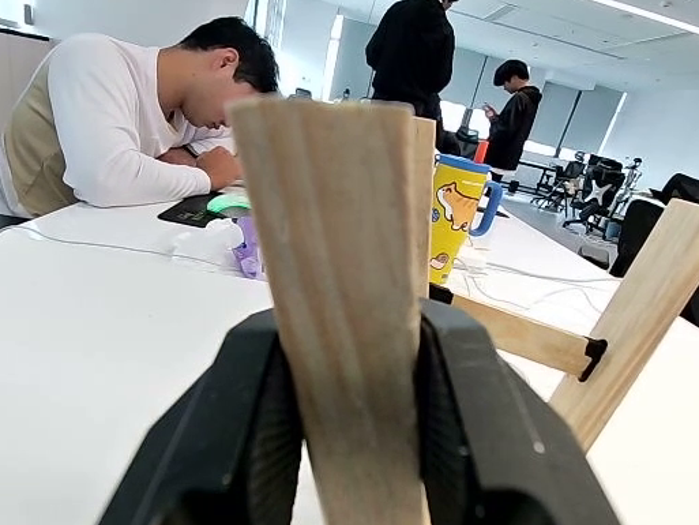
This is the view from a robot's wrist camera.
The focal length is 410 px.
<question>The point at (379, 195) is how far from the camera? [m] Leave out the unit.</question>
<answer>0.064</answer>
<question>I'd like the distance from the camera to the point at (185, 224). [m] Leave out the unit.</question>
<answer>0.665</answer>
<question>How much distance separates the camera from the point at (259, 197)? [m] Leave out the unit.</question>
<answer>0.065</answer>
